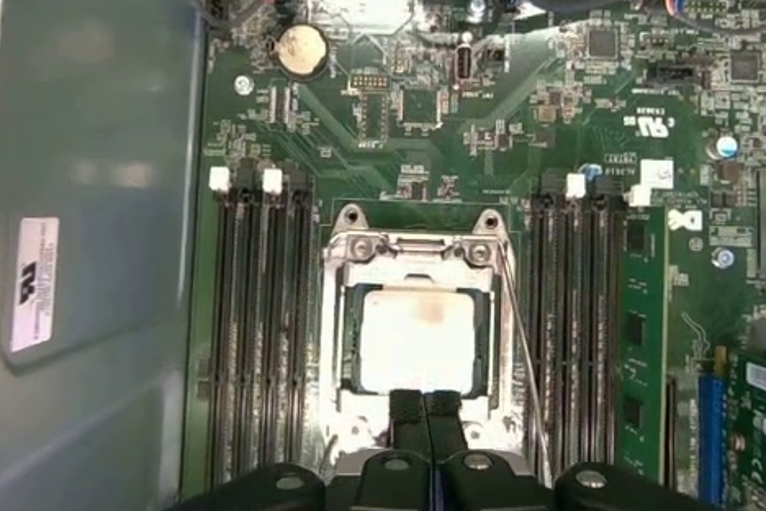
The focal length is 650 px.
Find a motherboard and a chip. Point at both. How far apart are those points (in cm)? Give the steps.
Motherboard: at (552, 218), depth ≈ 25.6 cm
Chip: at (742, 61), depth ≈ 26.3 cm
Offset across the image ≈ 10.2 cm
Depth offset = 26.3 - 25.6 = 0.7 cm
Distance = sqrt(offset across the image^2 + depth offset^2) = sqrt(10.2^2 + 0.7^2) = 10.2 cm
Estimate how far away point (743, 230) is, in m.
0.26
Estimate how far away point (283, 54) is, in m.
0.26
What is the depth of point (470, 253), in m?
0.25
